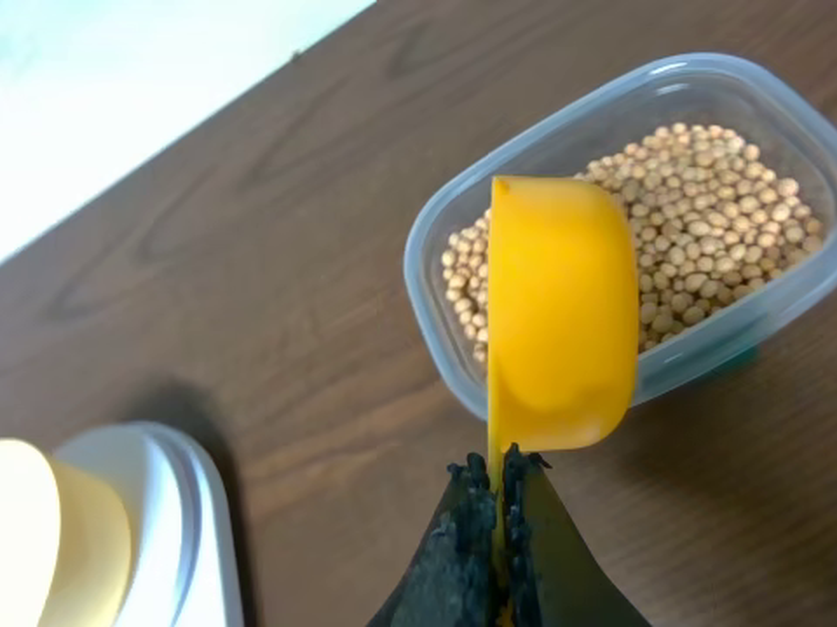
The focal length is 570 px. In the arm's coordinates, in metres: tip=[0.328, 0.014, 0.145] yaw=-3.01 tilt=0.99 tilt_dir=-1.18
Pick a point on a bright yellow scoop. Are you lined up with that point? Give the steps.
Bright yellow scoop: pixel (564, 293)
Spot straight below the gripper: (628, 579)
Error right in the picture ≈ 0.017 m (measured in the arm's xy plane; from this camera angle, the point appears left of the landing spot)
Error up in the picture ≈ 0.040 m
Picture right, in the arm's axes = (cos(yaw), sin(yaw)) = (cos(-3.01), sin(-3.01)) = (-0.991, -0.131)
Picture up, in the arm's axes = (-sin(yaw), cos(yaw)) = (0.131, -0.991)
Move = error right × picture right + error up × picture up = 0.017 × (-0.991, -0.131) + 0.040 × (0.131, -0.991) = (-0.012, -0.042) m
Goal = tip + move = (0.328, 0.014) + (-0.012, -0.042) = (0.316, -0.028) m
Length of the move = √((-0.012)² + (-0.042)²) = 0.044 m
Lined up (within 0.02 m)? 0.044 ≥ 0.02, so no
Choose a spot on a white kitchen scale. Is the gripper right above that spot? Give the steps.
White kitchen scale: pixel (142, 455)
Spot straight below the gripper: (628, 579)
Error right in the picture ≈ -0.234 m
Error up in the picture ≈ 0.059 m
Picture right, in the arm's axes = (cos(yaw), sin(yaw)) = (cos(-3.01), sin(-3.01)) = (-0.991, -0.131)
Picture up, in the arm's axes = (-sin(yaw), cos(yaw)) = (0.131, -0.991)
Move = error right × picture right + error up × picture up = -0.234 × (-0.991, -0.131) + 0.059 × (0.131, -0.991) = (0.240, -0.028) m
Goal = tip + move = (0.328, 0.014) + (0.240, -0.028) = (0.568, -0.014) m
Length of the move = √(0.240² + (-0.028)²) = 0.242 m
Lined up (within 0.02 m)? 0.242 ≥ 0.02, so no
